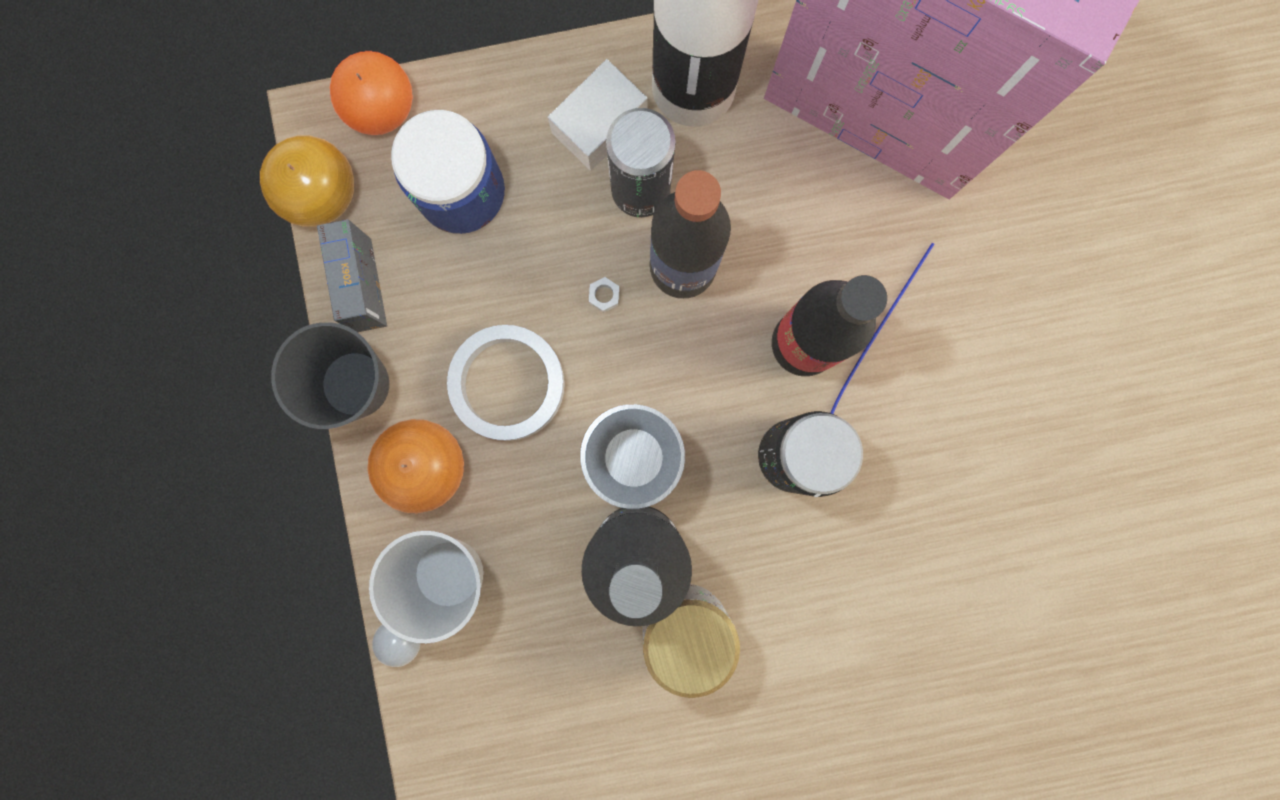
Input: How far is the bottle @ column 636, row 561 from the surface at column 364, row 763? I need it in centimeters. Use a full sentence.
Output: Taking depth into account, the bottle @ column 636, row 561 and the surface at column 364, row 763 are 113.1cm apart.
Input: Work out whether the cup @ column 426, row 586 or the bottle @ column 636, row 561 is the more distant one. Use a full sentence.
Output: Ranking the cup @ column 426, row 586 and the bottle @ column 636, row 561 by depth, the farther comes out as the cup.
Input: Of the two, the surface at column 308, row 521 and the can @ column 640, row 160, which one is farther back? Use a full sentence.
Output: For the surface at column 308, row 521 versus the can @ column 640, row 160, the deeper object is the surface at column 308, row 521.
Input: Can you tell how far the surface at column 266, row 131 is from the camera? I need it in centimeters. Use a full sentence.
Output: The z-distance from the camera to the surface at column 266, row 131 is 158.9cm.
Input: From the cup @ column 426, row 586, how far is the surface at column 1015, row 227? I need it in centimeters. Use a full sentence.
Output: The direct distance between the cup @ column 426, row 586 and the surface at column 1015, row 227 works out to 61.0cm.
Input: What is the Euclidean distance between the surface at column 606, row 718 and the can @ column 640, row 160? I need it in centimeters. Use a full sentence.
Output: The direct distance between the surface at column 606, row 718 and the can @ column 640, row 160 works out to 46.9cm.
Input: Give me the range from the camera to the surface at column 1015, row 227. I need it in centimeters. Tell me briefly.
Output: The surface at column 1015, row 227 sits 87.5cm from the camera.
